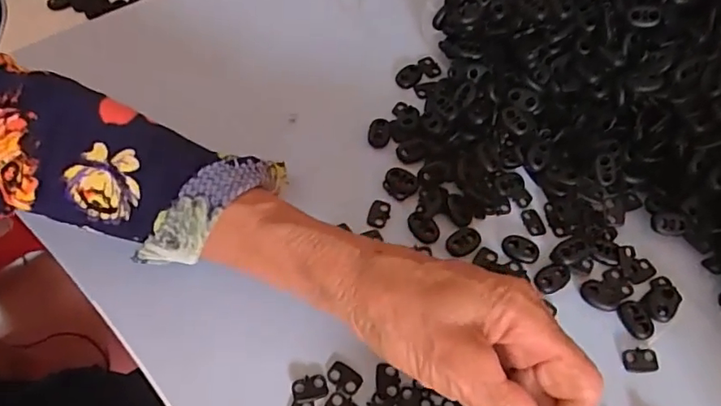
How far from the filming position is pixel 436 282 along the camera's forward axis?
0.23 meters

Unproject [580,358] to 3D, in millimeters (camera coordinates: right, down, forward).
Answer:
(91, 64, 224)

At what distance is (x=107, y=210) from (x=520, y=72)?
0.26 m

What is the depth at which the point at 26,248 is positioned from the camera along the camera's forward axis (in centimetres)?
103.4

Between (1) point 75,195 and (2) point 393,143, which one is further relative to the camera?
(2) point 393,143

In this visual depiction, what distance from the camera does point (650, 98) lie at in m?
0.33

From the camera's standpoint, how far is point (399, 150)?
35.6cm

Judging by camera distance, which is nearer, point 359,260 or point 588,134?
point 359,260

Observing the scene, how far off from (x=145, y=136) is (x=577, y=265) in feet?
0.82

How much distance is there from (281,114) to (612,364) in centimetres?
32.0

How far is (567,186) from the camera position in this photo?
0.33 meters

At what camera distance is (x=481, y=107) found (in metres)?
0.36

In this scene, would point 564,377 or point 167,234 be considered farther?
point 167,234

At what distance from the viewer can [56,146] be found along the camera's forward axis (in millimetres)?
259

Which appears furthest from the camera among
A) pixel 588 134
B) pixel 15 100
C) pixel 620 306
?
pixel 588 134

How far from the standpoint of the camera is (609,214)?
0.33 meters

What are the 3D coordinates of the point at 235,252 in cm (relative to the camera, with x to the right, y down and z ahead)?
(-6.1, 2.4, 26.3)

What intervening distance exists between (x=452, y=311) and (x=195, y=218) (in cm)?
12.5

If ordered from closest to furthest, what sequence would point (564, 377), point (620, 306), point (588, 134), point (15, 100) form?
1. point (564, 377)
2. point (15, 100)
3. point (620, 306)
4. point (588, 134)

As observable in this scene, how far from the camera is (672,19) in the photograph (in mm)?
334

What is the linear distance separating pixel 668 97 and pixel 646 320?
135mm

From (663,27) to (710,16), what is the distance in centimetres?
2.6

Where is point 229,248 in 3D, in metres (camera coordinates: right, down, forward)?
(-0.064, 0.022, 0.264)
